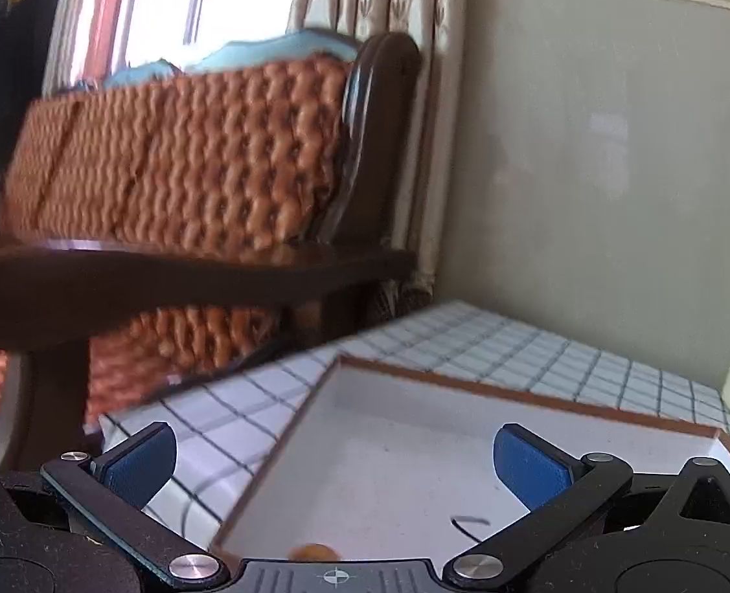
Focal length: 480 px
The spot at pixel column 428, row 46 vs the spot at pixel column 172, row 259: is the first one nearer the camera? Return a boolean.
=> false
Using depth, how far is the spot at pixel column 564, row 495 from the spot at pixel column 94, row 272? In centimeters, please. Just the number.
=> 33.4
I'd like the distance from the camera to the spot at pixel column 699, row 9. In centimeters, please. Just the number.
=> 49.0
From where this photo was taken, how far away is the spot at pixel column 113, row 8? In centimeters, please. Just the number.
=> 147.5
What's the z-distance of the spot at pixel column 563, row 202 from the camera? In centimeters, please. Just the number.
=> 67.0
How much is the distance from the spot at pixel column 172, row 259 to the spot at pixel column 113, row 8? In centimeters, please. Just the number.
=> 177.7
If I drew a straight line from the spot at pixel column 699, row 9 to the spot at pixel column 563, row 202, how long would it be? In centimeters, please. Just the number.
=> 39.3
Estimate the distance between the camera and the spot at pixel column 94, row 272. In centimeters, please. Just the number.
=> 31.2
